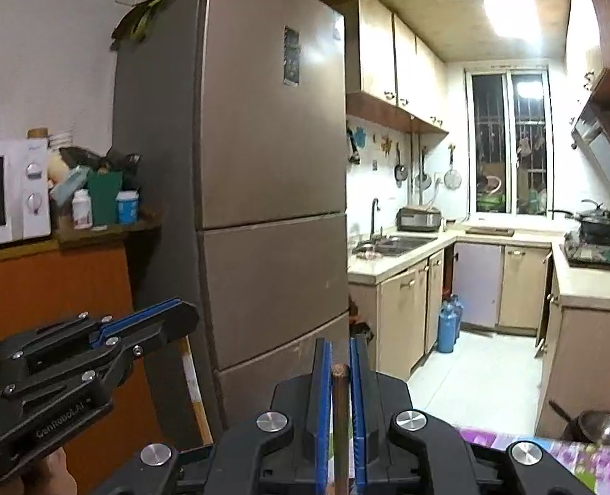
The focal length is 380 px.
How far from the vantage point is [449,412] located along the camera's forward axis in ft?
5.788

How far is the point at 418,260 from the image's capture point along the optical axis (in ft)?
6.756

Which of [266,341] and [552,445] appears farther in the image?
[266,341]

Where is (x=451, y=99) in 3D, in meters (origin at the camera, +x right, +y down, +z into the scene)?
(1.283, -1.332, 3.008)

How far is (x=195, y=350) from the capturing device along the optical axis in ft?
3.065

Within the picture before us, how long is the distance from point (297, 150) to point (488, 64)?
2.772 meters

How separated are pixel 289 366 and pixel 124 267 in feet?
1.756

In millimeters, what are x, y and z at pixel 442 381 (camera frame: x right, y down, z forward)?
(828, 825, 2097)

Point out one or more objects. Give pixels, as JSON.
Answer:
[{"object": "pale stick", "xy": [193, 393]}]

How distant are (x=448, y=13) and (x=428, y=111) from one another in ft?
2.526

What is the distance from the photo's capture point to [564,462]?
46.8 centimetres

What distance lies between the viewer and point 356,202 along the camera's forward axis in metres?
2.530

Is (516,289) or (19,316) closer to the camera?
(19,316)

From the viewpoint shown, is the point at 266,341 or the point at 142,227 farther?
the point at 266,341

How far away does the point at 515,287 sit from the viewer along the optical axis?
2517mm

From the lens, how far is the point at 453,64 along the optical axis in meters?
2.938

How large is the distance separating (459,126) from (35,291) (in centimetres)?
326.7

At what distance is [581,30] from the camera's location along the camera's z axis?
1251 mm
